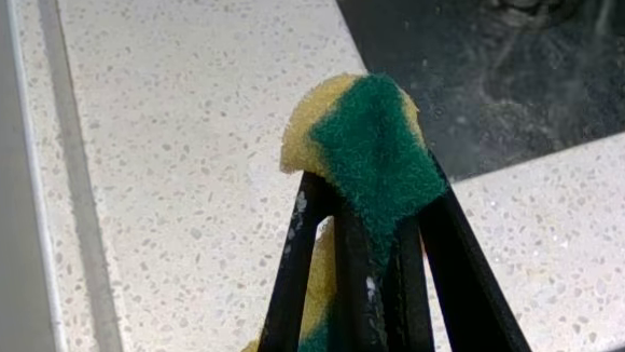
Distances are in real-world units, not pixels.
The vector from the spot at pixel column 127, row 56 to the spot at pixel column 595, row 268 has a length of 27.1 centimeters.
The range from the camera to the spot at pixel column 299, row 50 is 40.2 centimeters.
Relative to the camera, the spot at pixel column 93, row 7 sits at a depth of 41.2 centimeters.
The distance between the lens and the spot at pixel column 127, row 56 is 39.5 centimeters.
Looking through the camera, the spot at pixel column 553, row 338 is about 32.0 centimeters away.
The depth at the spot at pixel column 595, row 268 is 33.7 centimeters.
